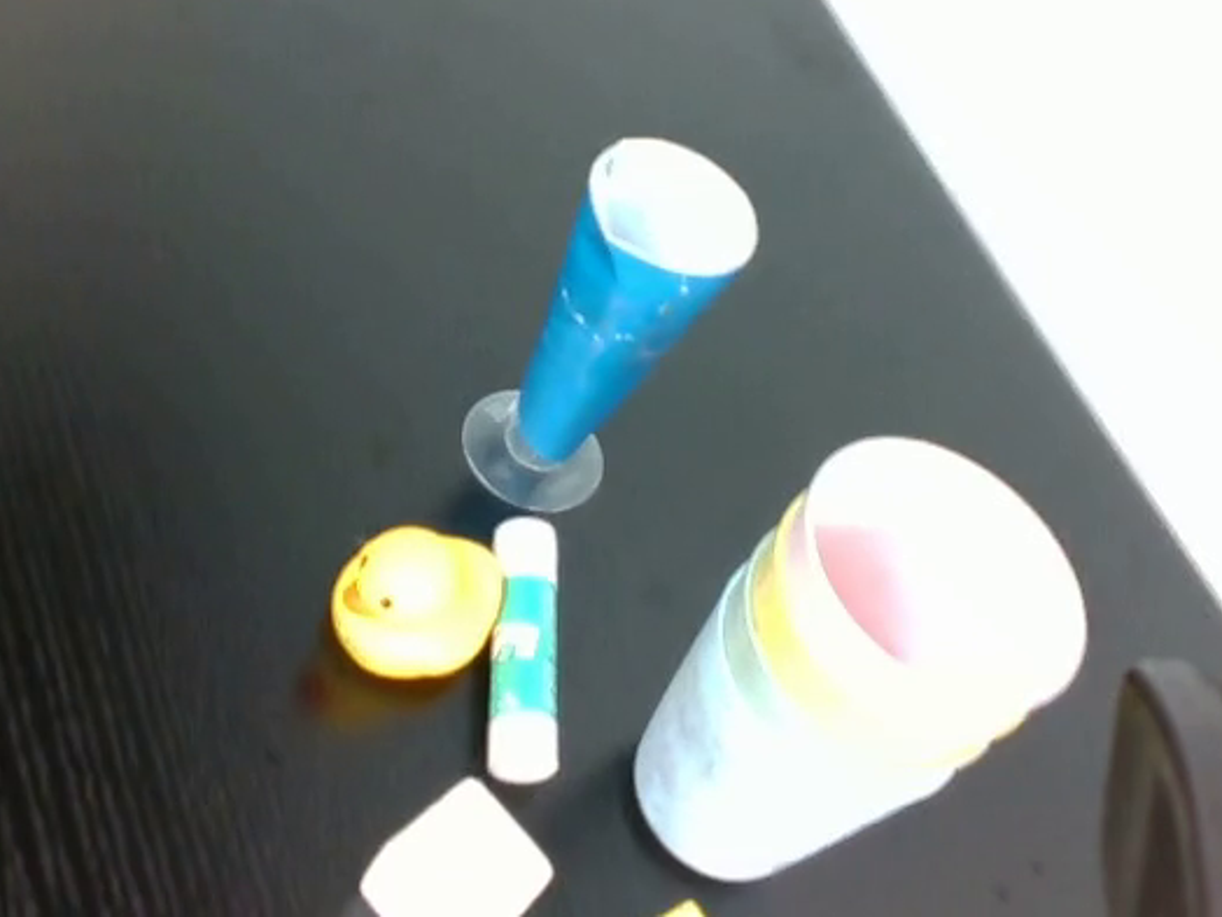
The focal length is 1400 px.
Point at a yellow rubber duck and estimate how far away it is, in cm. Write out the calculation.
Pixel: (418, 591)
Opposite edges: (337, 584), (490, 626)
Size in the image = √((490 − 337)² + (626 − 584)²) = 159 px
Real size ≈ 4.7 cm
Depth = focal length × real size / size in the image = 1400 × 4.7 / 159 = 41.4 cm
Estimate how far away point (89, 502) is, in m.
0.41
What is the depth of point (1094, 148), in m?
0.70
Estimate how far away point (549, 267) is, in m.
0.56
